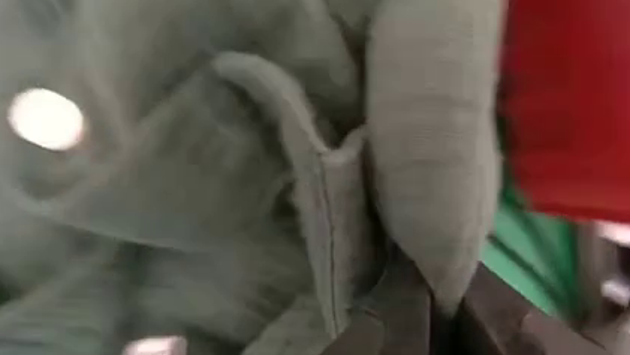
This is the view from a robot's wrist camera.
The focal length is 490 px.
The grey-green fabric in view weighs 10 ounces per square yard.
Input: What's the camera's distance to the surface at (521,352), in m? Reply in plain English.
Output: It's about 0.058 m away.
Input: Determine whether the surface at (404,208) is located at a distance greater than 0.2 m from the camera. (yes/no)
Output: no
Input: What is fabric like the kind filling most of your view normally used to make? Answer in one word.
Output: Clothing
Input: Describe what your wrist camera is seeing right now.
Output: The view is a blurry close-up filled mostly by folded, grey-green fabric. Something bright red is at the upper right with something green below it, and a dark shape is at the bottom. A bright round spot of light shows at the left.
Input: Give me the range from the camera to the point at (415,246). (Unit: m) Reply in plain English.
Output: The depth is 0.095 m.
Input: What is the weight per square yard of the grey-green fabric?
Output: The grey-green fabric weighs 10 ounces per square yard.
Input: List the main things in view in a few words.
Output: Grey-green fabric, red item, green item, dark shape, bright spot
